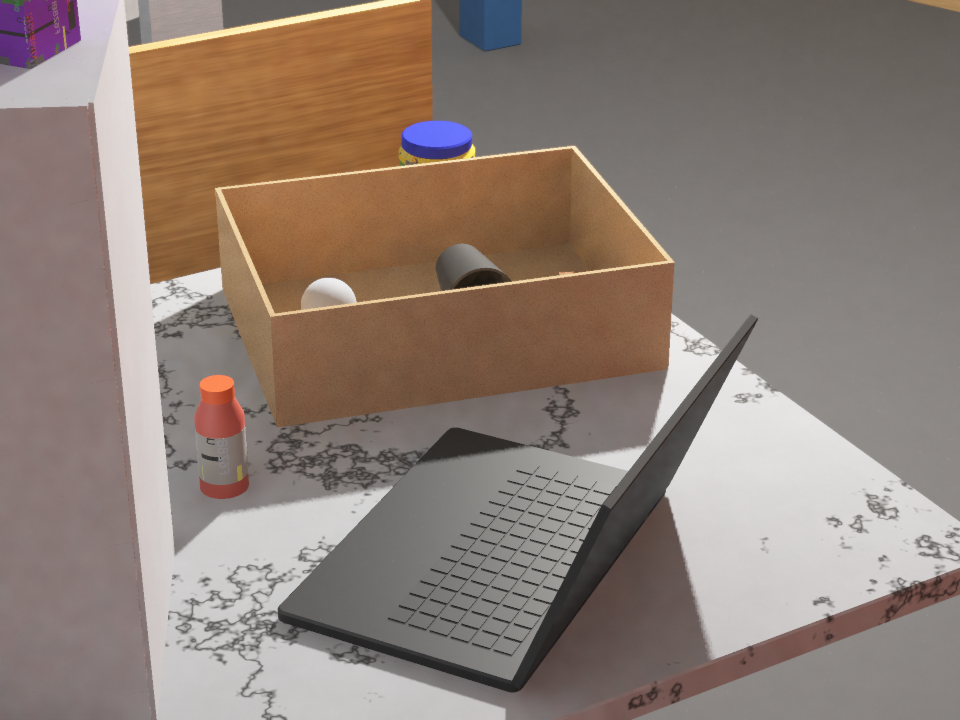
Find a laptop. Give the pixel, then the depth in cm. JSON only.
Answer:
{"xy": [493, 546], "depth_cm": 167.8}

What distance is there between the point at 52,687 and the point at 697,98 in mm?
3186

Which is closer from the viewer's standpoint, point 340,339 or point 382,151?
point 340,339

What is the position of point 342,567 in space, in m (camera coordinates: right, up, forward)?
(-0.116, -0.175, 1.653)

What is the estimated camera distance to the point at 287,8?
16.260 feet

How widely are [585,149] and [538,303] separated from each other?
232.3 centimetres

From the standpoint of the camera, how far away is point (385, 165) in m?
2.489

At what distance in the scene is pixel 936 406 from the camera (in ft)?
10.636

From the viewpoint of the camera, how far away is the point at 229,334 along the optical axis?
2035mm

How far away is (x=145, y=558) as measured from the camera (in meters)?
1.456

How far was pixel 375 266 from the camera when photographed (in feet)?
7.083

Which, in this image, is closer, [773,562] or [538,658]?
[538,658]

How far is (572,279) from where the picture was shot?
6.199 feet

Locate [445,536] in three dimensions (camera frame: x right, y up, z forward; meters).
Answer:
(-0.030, -0.152, 1.693)

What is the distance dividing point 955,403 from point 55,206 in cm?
225.2

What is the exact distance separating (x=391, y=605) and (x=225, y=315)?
0.563 meters

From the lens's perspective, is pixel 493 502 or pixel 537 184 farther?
pixel 537 184

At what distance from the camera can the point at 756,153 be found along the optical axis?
4.157 metres
